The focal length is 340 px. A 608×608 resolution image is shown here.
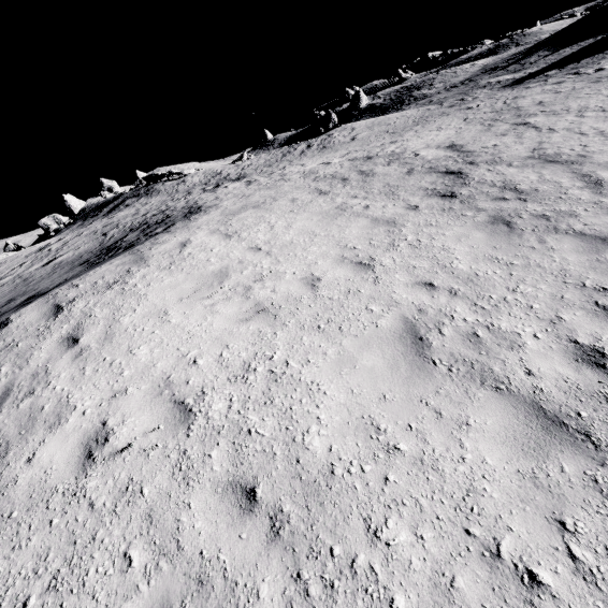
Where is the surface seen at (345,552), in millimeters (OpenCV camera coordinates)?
(340, 2040, 2785)

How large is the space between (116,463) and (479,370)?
4.30 metres

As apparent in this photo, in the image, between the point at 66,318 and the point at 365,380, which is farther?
the point at 66,318

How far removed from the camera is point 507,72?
30.5 meters

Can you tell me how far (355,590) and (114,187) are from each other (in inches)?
2577

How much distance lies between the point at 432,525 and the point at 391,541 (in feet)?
1.21

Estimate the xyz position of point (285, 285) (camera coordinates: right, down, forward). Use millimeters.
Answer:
(-356, -357, 6583)

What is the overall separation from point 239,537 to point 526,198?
8612 millimetres

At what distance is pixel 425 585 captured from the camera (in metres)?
2.52

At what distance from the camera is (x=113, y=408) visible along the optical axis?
4.48 metres

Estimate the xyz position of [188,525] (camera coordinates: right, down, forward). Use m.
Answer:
(-1.07, 2.06, 3.19)

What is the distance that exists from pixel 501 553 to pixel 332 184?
473 inches

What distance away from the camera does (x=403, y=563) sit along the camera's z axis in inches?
104

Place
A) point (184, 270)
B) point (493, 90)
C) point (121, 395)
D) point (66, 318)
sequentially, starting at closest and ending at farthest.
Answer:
point (121, 395) < point (66, 318) < point (184, 270) < point (493, 90)

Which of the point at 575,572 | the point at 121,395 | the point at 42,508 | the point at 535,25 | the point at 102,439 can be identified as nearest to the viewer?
the point at 575,572

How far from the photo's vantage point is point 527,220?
22.4ft

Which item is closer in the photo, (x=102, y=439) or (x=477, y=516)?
(x=477, y=516)

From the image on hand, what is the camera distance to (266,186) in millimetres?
16089

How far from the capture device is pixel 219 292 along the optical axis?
6621 mm

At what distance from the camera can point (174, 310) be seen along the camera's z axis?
621 centimetres

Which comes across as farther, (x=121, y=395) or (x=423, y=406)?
(x=121, y=395)

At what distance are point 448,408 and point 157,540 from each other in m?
3.14

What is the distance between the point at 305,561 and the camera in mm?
2796
